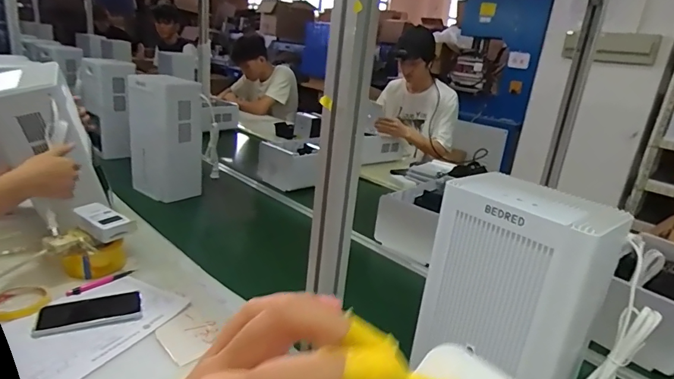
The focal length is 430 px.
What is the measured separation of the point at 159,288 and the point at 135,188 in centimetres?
62.1

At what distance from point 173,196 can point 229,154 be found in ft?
3.04

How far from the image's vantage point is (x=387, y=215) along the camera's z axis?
1.14 metres

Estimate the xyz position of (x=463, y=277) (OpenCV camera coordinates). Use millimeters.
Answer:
(165, 115, 555)

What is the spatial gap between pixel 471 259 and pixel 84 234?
751 mm

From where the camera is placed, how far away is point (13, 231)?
1.04 metres

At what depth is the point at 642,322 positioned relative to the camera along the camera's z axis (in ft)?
1.65

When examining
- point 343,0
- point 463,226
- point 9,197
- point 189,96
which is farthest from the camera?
point 189,96

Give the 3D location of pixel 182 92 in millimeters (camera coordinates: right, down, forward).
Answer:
(-455, -284, 1257)

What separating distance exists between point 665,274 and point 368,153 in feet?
4.05

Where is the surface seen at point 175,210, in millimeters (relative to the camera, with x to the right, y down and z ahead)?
(-497, 65, 1317)

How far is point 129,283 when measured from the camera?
85.4 cm

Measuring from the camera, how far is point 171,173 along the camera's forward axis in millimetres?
1370

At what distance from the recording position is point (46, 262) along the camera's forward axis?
0.90 m

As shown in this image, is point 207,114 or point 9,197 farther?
point 207,114

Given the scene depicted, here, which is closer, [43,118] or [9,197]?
[9,197]

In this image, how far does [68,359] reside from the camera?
651mm

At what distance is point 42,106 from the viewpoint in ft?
2.88

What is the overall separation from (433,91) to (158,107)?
1.28m

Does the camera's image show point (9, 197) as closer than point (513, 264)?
No

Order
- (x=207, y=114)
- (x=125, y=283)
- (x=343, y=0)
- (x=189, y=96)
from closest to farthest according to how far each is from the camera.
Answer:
(x=343, y=0) < (x=125, y=283) < (x=189, y=96) < (x=207, y=114)

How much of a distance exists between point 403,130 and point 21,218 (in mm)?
1372

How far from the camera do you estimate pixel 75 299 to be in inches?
31.20
